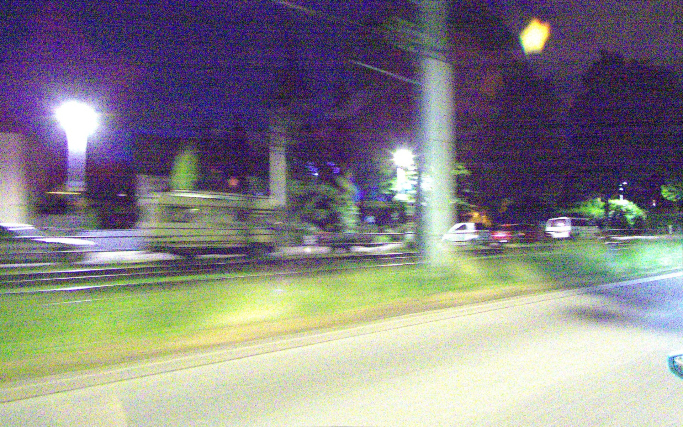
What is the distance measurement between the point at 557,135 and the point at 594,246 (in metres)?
28.7

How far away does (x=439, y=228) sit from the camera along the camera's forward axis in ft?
22.1

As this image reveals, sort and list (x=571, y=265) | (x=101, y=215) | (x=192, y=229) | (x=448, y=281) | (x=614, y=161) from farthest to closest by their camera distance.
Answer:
(x=101, y=215) → (x=614, y=161) → (x=192, y=229) → (x=571, y=265) → (x=448, y=281)

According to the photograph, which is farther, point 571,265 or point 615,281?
point 571,265

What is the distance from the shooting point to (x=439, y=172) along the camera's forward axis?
674cm

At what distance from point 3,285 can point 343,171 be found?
20.8 meters

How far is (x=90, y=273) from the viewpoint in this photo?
27.0 feet

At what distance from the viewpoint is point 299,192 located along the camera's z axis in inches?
866

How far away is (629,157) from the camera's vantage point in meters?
26.2

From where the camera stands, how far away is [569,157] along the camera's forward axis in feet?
94.4

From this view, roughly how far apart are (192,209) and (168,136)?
64.1 feet

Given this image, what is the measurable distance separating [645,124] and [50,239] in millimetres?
35602

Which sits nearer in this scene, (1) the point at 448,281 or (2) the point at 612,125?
(1) the point at 448,281

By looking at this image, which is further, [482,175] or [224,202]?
[482,175]

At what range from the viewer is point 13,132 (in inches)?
836

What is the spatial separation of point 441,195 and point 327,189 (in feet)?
55.0

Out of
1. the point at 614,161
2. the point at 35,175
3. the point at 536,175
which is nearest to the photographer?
the point at 35,175

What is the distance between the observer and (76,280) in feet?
26.4

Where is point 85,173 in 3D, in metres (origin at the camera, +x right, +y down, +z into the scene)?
(-43.65, -6.89, 59.08)

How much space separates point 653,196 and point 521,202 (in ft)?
163

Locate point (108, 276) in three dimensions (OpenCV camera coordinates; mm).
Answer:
(-5985, 1478, 8890)

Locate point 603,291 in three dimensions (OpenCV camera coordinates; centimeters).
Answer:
(506, 143, 685)

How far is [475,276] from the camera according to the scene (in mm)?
6906
